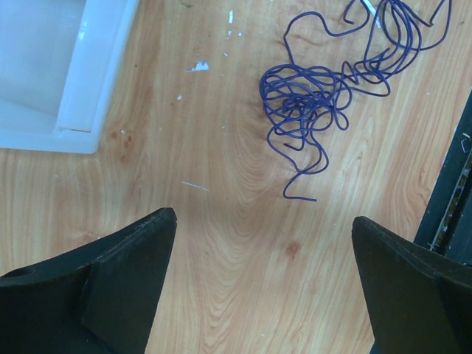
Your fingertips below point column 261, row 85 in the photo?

yes

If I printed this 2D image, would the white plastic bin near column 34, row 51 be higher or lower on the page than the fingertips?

higher

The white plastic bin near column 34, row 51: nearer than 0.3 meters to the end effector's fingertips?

yes

